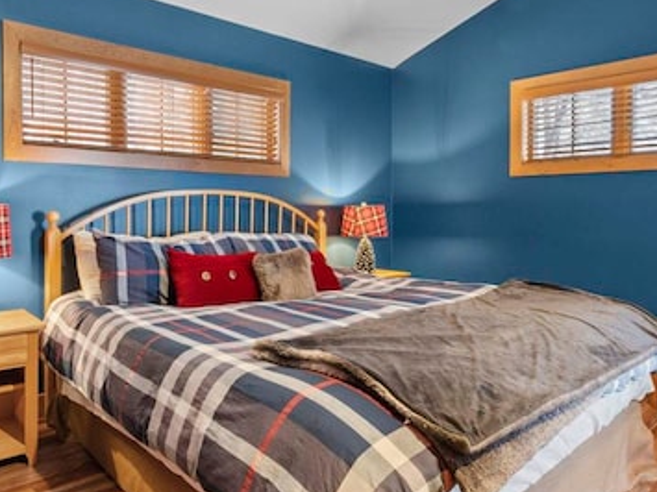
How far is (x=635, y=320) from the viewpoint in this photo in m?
2.35

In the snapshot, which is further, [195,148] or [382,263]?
[382,263]

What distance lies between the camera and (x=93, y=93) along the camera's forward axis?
282 centimetres

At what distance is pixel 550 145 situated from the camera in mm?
4027

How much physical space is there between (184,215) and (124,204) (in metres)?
0.42

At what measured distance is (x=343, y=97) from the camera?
4.31 m

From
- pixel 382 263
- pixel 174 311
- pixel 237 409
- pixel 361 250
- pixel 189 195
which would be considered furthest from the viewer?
pixel 382 263

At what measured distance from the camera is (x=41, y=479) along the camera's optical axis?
6.81 feet

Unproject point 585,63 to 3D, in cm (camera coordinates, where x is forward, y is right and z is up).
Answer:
(379, 174, 127)

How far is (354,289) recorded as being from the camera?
120 inches

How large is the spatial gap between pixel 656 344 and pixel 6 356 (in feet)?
8.72

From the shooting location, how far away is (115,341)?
1.90 meters

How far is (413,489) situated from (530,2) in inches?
153

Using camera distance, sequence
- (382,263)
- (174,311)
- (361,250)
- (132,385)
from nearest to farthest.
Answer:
(132,385)
(174,311)
(361,250)
(382,263)

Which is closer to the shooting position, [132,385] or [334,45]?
[132,385]

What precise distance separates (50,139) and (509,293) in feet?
8.22

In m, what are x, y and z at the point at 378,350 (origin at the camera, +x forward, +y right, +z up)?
(1.51, 0.13, -0.29)

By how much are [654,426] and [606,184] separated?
155 cm

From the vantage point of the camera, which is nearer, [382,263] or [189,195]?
[189,195]

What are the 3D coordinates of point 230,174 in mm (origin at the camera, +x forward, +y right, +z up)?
(3534, -694, 498)

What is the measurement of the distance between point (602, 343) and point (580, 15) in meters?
2.75

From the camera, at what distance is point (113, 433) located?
6.62 ft

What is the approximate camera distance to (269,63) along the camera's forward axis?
372 centimetres
